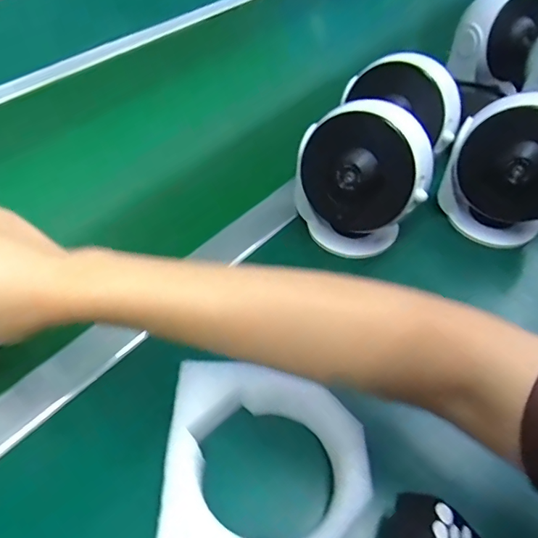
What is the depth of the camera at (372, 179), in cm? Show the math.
Edge pixels: (363, 99), (363, 259)
Actual size ≈ 13.7 cm
Size in pixels = 259 − 99 = 160 px
Focal length ≈ 460 px
Distance = focal length × actual size / size in pixels = 460 × 13.7 / 160 = 39.4 cm
